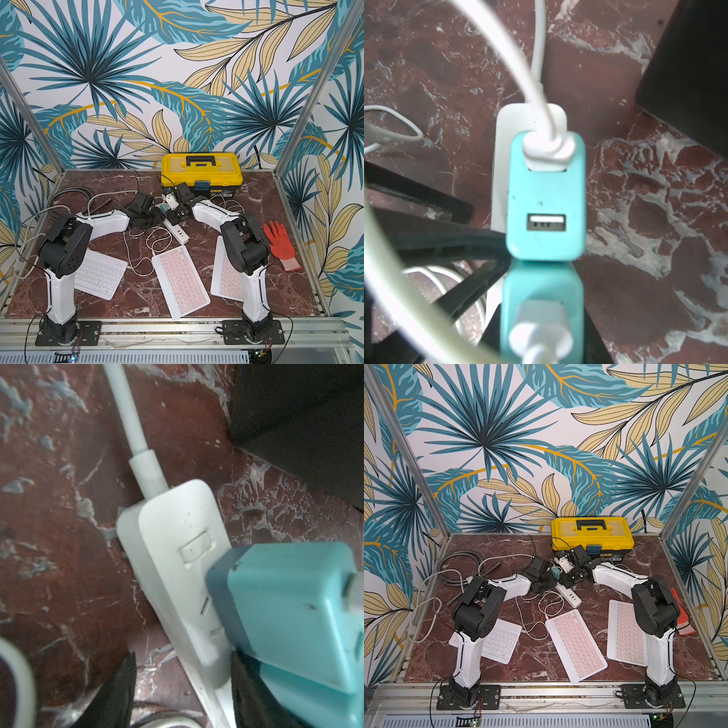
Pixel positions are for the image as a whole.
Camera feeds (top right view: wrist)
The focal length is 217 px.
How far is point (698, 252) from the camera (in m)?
0.128
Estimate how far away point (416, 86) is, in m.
0.166
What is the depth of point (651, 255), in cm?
13.1
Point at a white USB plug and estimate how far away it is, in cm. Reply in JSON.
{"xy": [540, 334], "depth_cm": 5.4}
